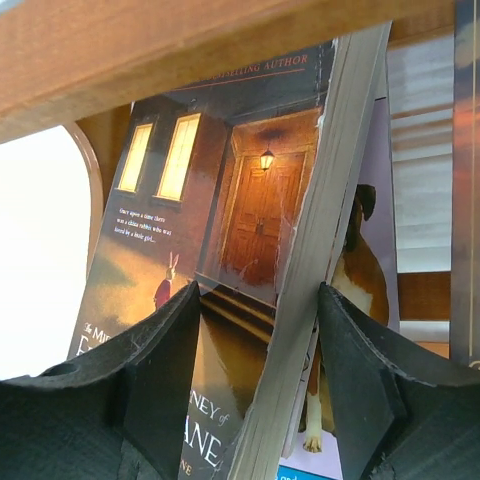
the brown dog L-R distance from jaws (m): 0.039 right
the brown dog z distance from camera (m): 0.153
